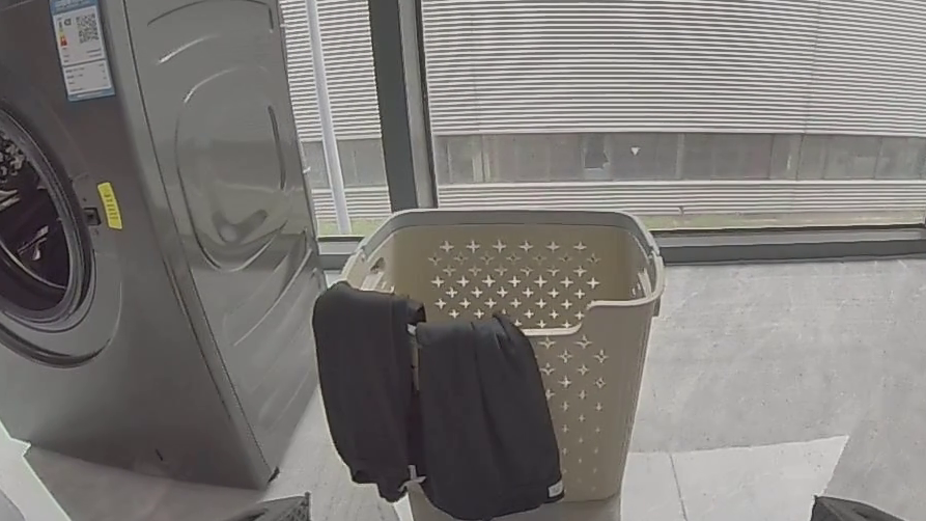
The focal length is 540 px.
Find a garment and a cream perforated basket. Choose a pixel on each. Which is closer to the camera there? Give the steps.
Garment: at (486, 417), depth ≈ 57.6 cm
Cream perforated basket: at (577, 279), depth ≈ 81.8 cm
Depths: 57.6 < 81.8
Closer to the camera: garment
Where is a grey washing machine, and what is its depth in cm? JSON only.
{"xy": [85, 185], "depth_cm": 49.1}
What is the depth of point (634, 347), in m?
0.59
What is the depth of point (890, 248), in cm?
136.6
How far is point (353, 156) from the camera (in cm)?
127.7
